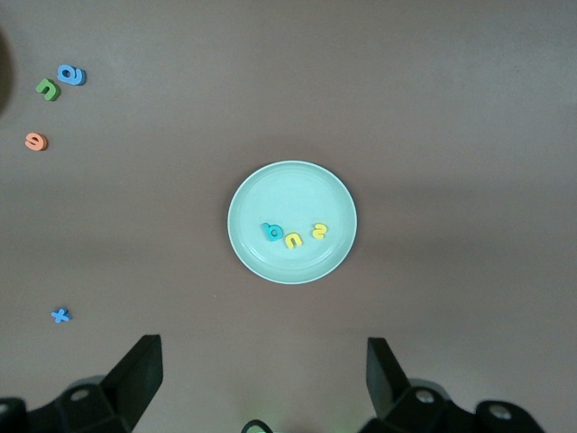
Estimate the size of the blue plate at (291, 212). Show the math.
Actual size ≈ 19.7 cm
Opposite edges: (228, 222), (356, 222)
Size in the image = 356 − 228 = 128 px
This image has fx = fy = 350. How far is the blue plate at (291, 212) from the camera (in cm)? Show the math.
Depth = focal length × actual size ÷ size in the image = 350 × 19.7 ÷ 128 = 53.9 cm
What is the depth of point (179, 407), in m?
0.666
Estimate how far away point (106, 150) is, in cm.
52.7
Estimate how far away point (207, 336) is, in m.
0.620
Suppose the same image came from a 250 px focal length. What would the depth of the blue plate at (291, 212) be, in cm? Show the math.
Depth = focal length × actual size ÷ size in the image = 250 × 19.7 ÷ 128 = 38.5 cm
